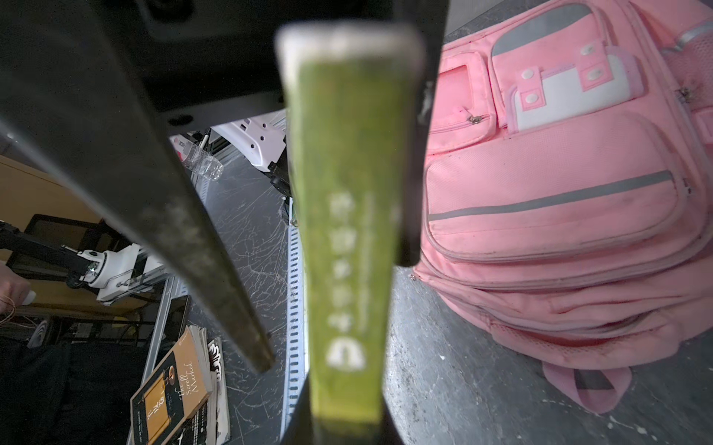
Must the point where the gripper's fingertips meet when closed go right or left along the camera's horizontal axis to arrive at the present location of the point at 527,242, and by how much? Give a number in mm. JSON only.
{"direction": "right", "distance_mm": 195}

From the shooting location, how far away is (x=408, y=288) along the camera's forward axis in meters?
0.369

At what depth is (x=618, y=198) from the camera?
23.2 cm

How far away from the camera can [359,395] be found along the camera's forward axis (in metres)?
0.058

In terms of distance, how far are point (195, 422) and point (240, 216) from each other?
0.406m

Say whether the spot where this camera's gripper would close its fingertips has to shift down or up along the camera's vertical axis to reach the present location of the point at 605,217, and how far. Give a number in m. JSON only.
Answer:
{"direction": "up", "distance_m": 0.055}

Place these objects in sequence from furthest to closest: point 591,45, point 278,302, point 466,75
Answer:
point 278,302 > point 466,75 > point 591,45

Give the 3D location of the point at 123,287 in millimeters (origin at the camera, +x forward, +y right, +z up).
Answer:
(780, -680, -189)

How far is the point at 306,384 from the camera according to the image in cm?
7.4

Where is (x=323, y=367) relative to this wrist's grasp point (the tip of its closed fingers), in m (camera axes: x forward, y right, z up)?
(-0.037, -0.003, 0.019)

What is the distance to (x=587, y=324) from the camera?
0.216 m

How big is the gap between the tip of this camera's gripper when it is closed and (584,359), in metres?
0.258

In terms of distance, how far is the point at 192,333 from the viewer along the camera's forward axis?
52.4 cm

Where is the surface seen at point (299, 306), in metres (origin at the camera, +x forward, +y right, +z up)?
(0.456, -0.078, -0.145)

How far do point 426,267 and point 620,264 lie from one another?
174 mm

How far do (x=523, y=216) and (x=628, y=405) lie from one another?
0.181 metres

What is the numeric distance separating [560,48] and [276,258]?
0.545 m

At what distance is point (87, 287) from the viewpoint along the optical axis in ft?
2.650

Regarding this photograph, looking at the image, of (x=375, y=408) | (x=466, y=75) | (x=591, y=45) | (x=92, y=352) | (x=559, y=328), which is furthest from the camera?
(x=92, y=352)

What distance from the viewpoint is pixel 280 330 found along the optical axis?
457 mm

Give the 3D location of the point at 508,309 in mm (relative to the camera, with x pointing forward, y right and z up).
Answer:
(250, 167, -82)

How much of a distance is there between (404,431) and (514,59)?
48.4 centimetres

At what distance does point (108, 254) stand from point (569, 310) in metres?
1.110

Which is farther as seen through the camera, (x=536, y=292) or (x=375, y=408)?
(x=536, y=292)

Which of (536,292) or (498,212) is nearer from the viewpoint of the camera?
(536,292)

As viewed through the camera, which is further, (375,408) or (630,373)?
(630,373)

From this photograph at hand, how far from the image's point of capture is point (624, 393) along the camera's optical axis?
23.4cm
